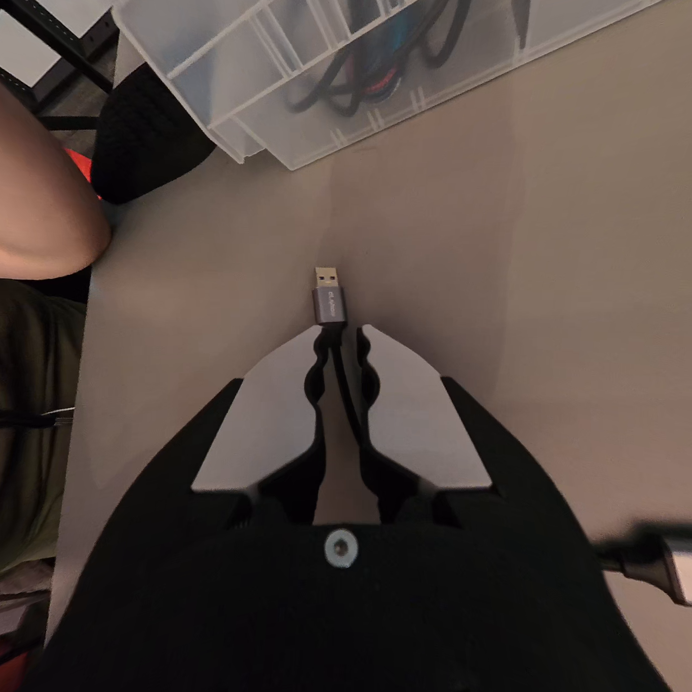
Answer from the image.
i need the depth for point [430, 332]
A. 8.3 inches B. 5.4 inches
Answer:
B.
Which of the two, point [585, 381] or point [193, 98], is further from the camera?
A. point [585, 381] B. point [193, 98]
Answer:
B.
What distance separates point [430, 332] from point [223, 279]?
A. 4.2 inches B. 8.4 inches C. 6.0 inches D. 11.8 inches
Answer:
C.
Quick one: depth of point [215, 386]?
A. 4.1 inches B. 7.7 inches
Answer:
B.
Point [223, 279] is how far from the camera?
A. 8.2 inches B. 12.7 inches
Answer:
A.
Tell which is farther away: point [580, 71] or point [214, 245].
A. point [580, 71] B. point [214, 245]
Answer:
B.
